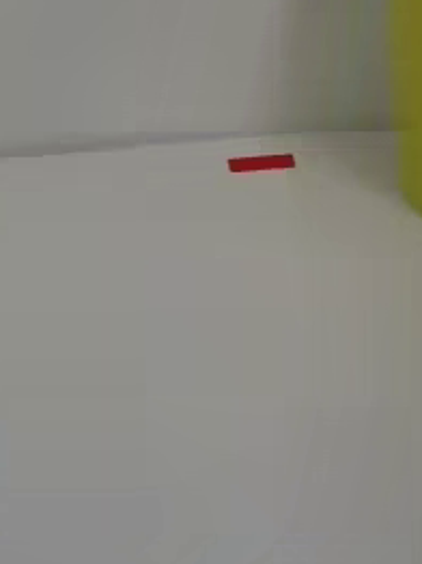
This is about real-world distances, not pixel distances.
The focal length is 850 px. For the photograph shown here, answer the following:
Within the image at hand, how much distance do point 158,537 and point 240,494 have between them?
0.122 feet

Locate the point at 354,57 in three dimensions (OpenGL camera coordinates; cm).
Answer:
(10.2, 15.9, -58.2)

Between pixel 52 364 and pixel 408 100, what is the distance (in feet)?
0.805

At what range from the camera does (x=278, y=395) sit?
0.405 metres

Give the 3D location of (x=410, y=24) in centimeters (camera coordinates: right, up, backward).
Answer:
(10.9, 14.0, -44.2)

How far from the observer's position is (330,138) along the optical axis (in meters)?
0.600

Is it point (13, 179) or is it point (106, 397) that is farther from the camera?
point (13, 179)

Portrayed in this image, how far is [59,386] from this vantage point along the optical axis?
16.49 inches

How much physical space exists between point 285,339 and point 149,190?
170 millimetres

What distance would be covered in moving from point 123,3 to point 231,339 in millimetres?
246

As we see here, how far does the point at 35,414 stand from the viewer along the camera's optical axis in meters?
0.406

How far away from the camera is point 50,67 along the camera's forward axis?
0.567 metres

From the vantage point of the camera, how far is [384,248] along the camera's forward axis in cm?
49.0

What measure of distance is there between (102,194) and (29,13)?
129mm

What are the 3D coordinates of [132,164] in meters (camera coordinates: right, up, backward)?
(-0.054, 0.082, -0.586)

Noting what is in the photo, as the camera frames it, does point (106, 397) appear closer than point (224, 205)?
Yes

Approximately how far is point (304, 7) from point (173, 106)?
0.116m

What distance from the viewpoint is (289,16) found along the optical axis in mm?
559

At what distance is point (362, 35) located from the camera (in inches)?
22.51

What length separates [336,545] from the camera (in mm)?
339
